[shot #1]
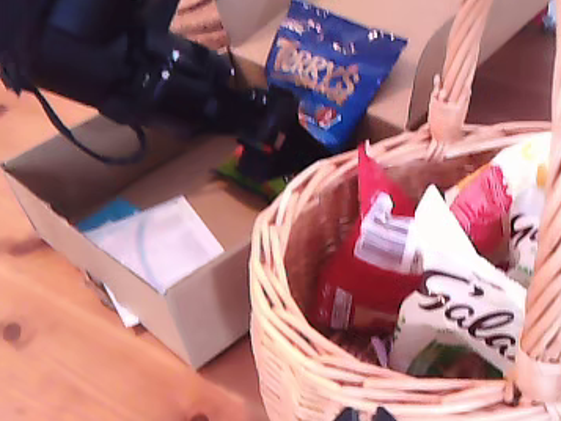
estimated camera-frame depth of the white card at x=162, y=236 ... 20.3 inches
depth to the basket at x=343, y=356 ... 10.7 inches
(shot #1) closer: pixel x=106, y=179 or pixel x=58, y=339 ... pixel x=58, y=339
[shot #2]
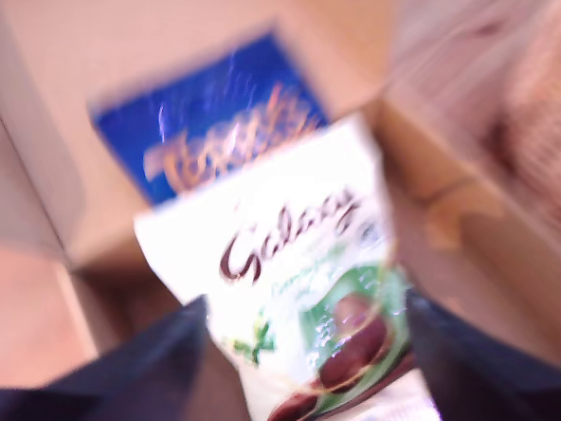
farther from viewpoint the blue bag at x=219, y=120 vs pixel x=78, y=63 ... pixel x=78, y=63
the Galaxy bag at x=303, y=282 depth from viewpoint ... 8.0 inches
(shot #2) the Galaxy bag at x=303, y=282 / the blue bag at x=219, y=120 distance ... 3.6 inches
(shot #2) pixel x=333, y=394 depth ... 7.7 inches
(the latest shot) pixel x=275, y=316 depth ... 7.7 inches
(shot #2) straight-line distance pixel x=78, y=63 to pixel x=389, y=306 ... 8.6 inches
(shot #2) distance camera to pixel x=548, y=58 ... 8.1 inches
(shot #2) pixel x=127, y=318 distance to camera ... 9.6 inches
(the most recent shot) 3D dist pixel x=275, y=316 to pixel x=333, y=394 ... 1.7 inches
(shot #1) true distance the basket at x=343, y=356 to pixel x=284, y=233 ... 3.0 inches
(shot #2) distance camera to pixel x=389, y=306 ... 8.2 inches
